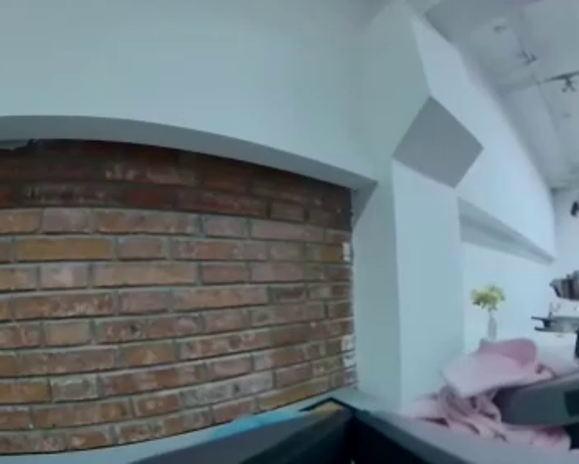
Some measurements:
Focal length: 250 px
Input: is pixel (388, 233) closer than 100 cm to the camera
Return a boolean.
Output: true
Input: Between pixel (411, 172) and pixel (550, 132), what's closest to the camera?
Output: pixel (411, 172)
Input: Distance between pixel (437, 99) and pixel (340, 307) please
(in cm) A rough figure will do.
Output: 71 cm
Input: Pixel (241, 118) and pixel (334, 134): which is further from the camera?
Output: pixel (334, 134)
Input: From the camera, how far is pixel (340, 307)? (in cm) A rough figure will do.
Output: 76 cm
